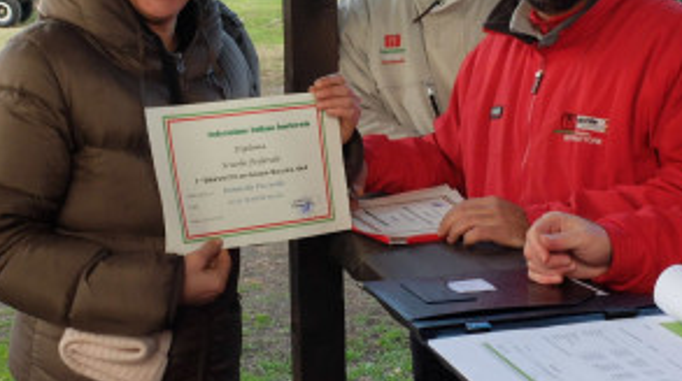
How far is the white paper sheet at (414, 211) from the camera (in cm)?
243.8
